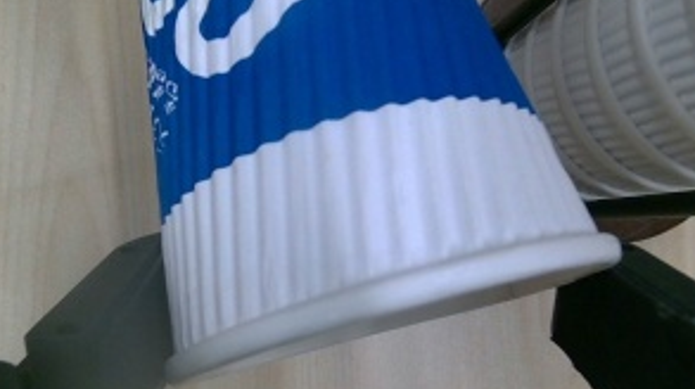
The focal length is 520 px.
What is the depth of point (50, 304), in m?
0.166
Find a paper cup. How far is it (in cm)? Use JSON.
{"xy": [373, 209], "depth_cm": 5.2}
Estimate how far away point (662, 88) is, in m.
0.111
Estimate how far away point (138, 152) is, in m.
0.169
